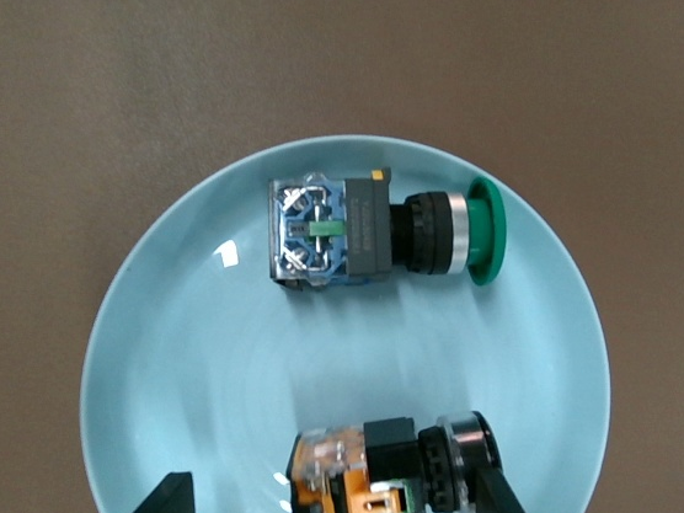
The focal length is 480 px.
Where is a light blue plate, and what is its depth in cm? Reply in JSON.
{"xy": [212, 364], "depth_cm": 17.6}
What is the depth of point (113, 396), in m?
0.162
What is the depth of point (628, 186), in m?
0.205
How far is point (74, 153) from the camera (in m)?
0.174
